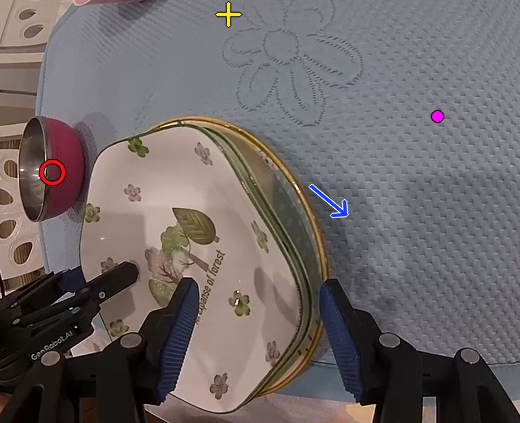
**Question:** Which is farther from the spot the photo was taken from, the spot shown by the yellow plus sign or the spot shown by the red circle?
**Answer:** spot shown by the red circle

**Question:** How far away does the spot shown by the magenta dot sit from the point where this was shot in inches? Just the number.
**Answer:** 5.1

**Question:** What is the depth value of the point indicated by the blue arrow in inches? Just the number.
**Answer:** 6.3

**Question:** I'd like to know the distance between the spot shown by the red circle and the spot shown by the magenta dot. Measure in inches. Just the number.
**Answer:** 12.5

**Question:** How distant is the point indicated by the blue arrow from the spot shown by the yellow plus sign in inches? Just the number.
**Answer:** 6.7

